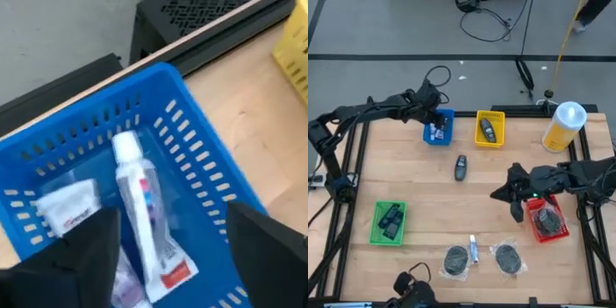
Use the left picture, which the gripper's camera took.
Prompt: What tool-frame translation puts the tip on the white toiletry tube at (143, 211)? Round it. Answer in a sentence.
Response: Shift 0 in left, 1 in down and 2 in forward.

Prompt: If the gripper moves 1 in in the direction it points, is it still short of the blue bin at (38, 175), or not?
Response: Yes

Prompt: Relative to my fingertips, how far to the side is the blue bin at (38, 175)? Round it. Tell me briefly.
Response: From here, 3 in left.

